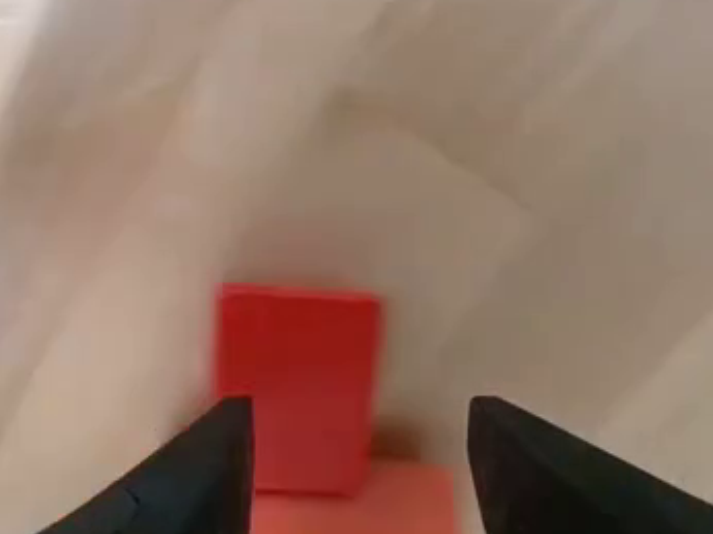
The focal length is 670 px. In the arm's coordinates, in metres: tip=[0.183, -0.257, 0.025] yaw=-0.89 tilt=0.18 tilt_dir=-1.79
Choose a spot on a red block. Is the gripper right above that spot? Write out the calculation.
Red block: pixel (299, 378)
Spot straight below the gripper: (342, 389)
Gap right in the picture ≈ -0.007 m
Gap up in the picture ≈ 0.002 m
Picture right, in the arm's axes = (cos(yaw), sin(yaw)) = (cos(-0.89), sin(-0.89)) = (0.629, -0.777)
Picture up, in the arm's axes = (-sin(yaw), cos(yaw)) = (0.777, 0.629)
Move = gap right × picture right + gap up × picture up = -0.007 × (0.629, -0.777) + 0.002 × (0.777, 0.629) = (-0.003, 0.007) m
Target = tip + move = (0.183, -0.257) + (-0.003, 0.007) = (0.180, -0.250) m
Distance to move = √((-0.003)² + 0.007²) = 0.008 m
Lined up (within 0.02 m)? 0.008 < 0.02, so yes
